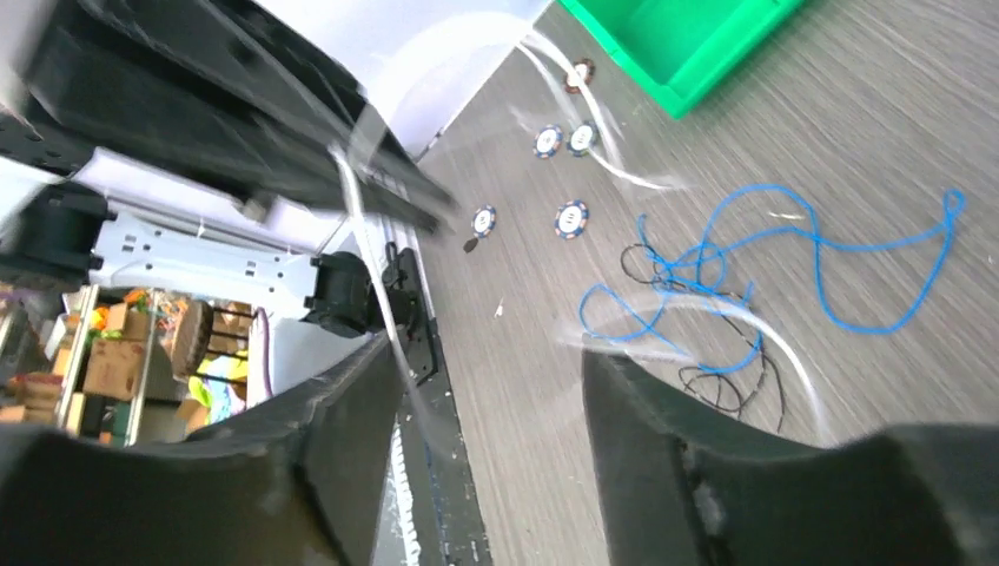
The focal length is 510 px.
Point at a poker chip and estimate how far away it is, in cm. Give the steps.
Location: (574, 212)
Edges: (564, 239), (577, 200)
Size in pixels = √((577 − 564)² + (239 − 200)²) = 41 px
Actual size ≈ 4.2 cm
Depth = focal length × actual size ÷ size in pixels = 510 × 4.2 ÷ 41 = 52.2 cm
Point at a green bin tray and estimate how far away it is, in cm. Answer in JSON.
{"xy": [677, 41], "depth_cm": 47.2}
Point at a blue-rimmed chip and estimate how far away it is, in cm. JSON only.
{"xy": [483, 221], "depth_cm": 61.6}
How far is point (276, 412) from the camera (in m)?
0.086
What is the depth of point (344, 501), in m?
0.094
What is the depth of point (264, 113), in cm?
16.7
